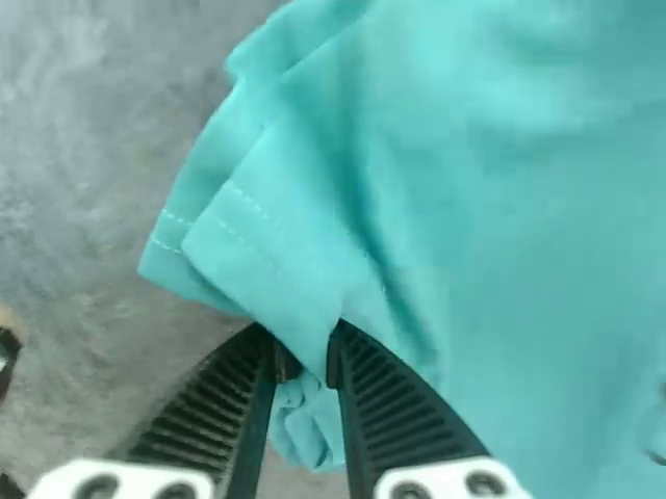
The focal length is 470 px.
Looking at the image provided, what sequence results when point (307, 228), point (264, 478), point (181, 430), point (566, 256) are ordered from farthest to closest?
1. point (264, 478)
2. point (566, 256)
3. point (307, 228)
4. point (181, 430)

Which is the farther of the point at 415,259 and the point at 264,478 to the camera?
the point at 264,478

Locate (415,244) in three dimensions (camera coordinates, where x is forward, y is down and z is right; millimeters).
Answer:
(141, -2, 22)

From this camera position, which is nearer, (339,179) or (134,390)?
(339,179)

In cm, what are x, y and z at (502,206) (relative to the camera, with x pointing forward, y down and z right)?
(14.0, -1.3, 4.7)

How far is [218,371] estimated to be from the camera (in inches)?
4.06

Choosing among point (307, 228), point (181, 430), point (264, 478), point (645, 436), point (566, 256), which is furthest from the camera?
point (264, 478)

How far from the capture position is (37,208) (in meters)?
0.15

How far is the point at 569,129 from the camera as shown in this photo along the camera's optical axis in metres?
0.13

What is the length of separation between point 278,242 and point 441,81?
6.0 cm

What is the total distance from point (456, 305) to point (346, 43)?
8.8cm

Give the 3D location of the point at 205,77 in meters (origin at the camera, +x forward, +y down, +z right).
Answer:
(0.131, -0.048, -0.038)

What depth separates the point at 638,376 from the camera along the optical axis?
0.560 feet

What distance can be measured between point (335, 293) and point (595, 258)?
3.33 inches

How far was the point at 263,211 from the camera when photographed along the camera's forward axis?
12.3 cm

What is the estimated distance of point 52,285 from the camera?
0.16 m

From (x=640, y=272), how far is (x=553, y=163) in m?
0.05

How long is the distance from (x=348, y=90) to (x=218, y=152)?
0.04 metres

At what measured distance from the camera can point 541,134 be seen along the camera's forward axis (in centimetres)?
12.9

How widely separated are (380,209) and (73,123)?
3.63 inches

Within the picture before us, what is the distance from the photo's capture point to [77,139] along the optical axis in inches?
5.46

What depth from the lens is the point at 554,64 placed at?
0.12 metres

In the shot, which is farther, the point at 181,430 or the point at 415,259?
the point at 415,259
